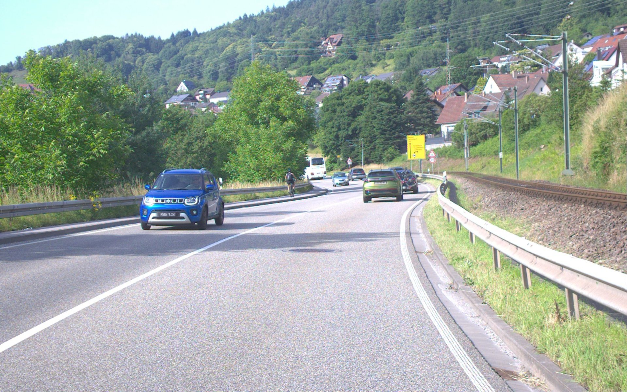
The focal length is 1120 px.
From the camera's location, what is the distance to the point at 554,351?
8855mm

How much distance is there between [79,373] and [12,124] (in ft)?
96.6

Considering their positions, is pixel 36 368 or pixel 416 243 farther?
pixel 416 243

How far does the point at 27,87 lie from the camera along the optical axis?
120 feet

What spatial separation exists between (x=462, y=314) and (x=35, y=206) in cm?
1960

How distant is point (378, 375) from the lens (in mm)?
8165

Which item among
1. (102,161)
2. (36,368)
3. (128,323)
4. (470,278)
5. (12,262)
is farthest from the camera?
(102,161)

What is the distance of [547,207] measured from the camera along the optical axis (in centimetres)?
2336

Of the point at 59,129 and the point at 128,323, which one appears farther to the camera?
the point at 59,129

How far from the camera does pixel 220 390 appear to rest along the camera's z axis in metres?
7.55

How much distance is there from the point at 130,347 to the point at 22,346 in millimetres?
878

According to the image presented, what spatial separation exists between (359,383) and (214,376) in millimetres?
1053

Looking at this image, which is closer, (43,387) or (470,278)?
(43,387)

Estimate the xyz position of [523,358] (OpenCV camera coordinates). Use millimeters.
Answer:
(1760, 1366, 9273)

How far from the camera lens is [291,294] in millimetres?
13233

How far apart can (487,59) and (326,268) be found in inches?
1702

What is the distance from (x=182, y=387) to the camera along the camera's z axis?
25.1ft

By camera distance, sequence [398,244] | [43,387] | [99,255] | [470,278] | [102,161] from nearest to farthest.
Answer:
[43,387] → [470,278] → [99,255] → [398,244] → [102,161]

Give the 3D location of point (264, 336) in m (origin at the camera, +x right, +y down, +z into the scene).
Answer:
(-0.41, 1.27, 9.87)

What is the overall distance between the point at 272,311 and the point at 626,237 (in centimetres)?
600

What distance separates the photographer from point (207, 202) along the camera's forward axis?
96.5 feet

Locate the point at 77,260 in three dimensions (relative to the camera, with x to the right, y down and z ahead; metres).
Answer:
(-3.59, 1.05, 17.19)

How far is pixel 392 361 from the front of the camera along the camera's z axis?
28.9ft
